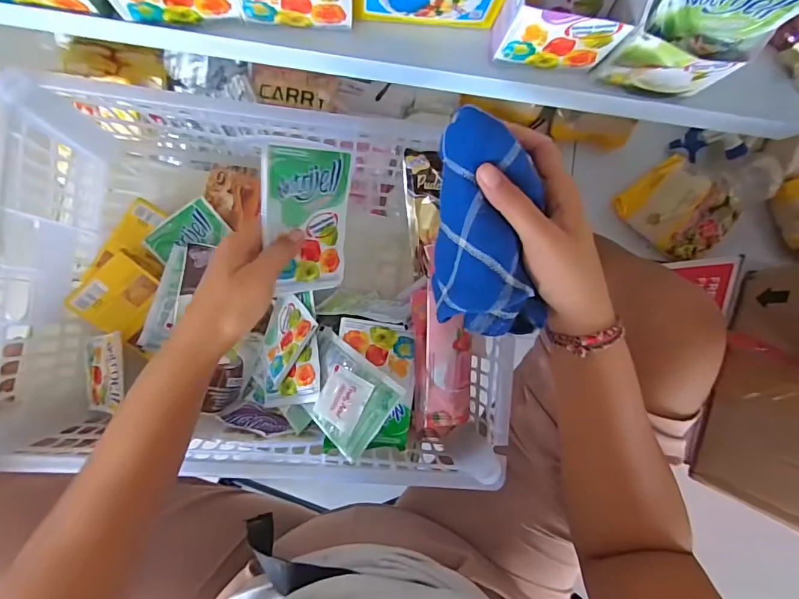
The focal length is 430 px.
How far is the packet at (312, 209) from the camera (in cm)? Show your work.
Edges: (305, 146), (296, 292)
Real span ≈ 11.7 cm
Apparent span = √((305 − 296)² + (292 − 146)²) = 146 px
Depth = focal length × real span / apparent span = 430 × 11.7 / 146 = 34.5 cm
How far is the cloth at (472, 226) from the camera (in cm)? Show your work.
Edges: (482, 110), (485, 336)
Real span ≈ 14.9 cm
Apparent span = √((485 − 482)² + (336 − 110)²) = 226 px
Depth = focal length × real span / apparent span = 430 × 14.9 / 226 = 28.3 cm
